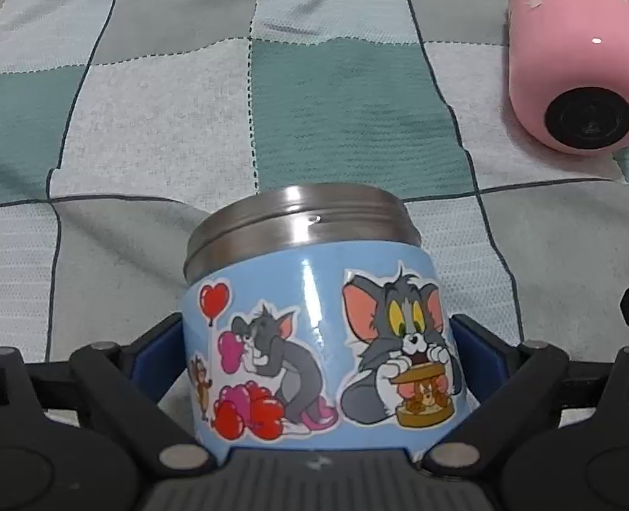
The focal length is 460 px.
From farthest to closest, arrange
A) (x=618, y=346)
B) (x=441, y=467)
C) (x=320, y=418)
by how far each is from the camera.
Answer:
(x=618, y=346), (x=320, y=418), (x=441, y=467)

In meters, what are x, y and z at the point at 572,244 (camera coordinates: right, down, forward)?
(0.123, -0.003, 0.199)

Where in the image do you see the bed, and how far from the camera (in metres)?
(325, 54), 0.235 metres

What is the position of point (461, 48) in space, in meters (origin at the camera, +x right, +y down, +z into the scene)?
(0.087, -0.121, 0.244)

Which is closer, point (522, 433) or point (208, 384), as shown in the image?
point (522, 433)

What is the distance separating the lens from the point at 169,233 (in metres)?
0.18

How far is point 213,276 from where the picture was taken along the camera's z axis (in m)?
0.12

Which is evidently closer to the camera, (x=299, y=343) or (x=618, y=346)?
(x=299, y=343)

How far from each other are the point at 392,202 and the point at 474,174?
10.7 cm

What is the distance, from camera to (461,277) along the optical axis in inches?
7.57

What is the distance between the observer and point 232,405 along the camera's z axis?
0.10 metres

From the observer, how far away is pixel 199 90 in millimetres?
223

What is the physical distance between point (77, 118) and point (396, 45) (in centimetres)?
18.3

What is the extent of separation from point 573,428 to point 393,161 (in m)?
0.17

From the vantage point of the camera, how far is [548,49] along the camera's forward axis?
17.4 cm

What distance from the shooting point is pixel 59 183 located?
0.610 feet

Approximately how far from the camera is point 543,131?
0.675 feet

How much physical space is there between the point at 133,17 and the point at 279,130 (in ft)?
0.43
